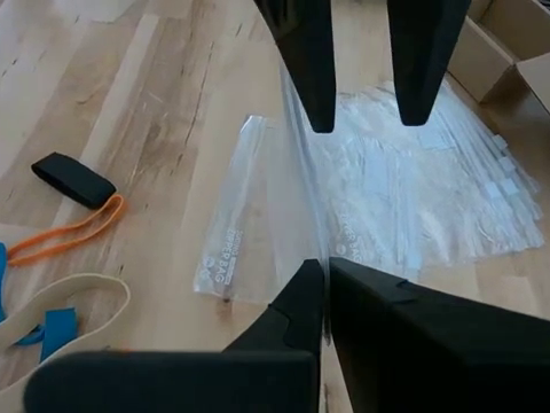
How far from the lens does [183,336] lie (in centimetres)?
23.2

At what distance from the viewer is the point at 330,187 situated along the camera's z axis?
29.5 cm

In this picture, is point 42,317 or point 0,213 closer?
point 42,317

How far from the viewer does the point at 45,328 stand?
0.694 ft

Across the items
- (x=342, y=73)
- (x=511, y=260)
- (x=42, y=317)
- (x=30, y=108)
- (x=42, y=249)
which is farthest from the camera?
(x=342, y=73)

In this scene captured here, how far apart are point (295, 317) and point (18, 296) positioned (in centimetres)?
23.7

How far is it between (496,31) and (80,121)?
451mm

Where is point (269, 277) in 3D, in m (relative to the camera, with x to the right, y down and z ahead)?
(-0.003, 0.049, 0.257)

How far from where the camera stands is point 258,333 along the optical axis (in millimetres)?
62

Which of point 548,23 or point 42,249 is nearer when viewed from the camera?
point 42,249

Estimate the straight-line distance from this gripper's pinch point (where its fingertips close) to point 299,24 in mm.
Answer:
76

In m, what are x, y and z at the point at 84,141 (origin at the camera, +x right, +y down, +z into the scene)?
(-0.152, -0.051, 0.299)

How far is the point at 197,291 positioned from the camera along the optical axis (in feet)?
0.812

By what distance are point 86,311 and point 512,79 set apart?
0.404 m

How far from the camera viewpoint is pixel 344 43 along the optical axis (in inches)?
15.55

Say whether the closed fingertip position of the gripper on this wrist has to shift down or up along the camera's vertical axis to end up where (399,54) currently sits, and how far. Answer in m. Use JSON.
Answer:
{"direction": "up", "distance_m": 0.078}

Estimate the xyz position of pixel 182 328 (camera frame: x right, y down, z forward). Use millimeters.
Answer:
(-58, 77, 234)

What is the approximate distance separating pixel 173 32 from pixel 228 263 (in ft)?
0.831

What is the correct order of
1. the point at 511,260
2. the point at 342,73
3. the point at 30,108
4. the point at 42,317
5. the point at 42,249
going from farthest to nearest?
1. the point at 342,73
2. the point at 30,108
3. the point at 511,260
4. the point at 42,249
5. the point at 42,317

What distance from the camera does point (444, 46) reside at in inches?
4.95

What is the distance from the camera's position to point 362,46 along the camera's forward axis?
1.294 feet

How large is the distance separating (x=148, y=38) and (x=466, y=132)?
0.320 metres

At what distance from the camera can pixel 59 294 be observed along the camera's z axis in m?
0.231

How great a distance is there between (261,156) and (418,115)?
18.4 cm

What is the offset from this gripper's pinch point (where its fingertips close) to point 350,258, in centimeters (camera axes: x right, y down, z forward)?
(4.0, 1.9, 15.8)

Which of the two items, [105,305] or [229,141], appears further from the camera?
[229,141]

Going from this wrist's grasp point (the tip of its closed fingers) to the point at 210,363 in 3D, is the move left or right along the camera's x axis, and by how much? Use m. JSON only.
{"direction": "left", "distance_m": 0.021}
